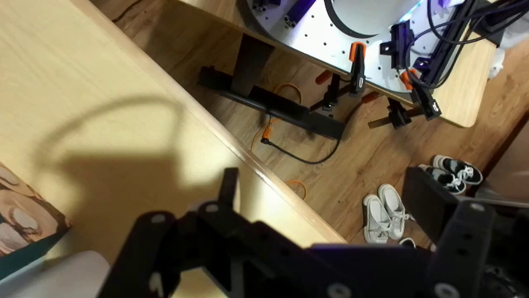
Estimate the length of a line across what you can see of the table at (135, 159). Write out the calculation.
Actual size ≈ 35.6 cm
Opposite edges: (45, 257), (193, 98)
Size in the image = sqrt((193 - 45)^2 + (257 - 98)^2) = 217 px
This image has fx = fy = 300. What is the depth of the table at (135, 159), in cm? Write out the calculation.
Depth = focal length * actual size / size in the image = 300 * 35.6 / 217 = 49.2 cm
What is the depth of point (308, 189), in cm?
136.0
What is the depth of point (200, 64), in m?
1.294
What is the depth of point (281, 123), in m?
1.359
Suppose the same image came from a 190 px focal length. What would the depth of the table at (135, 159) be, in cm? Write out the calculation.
Depth = focal length * actual size / size in the image = 190 * 35.6 / 217 = 31.2 cm
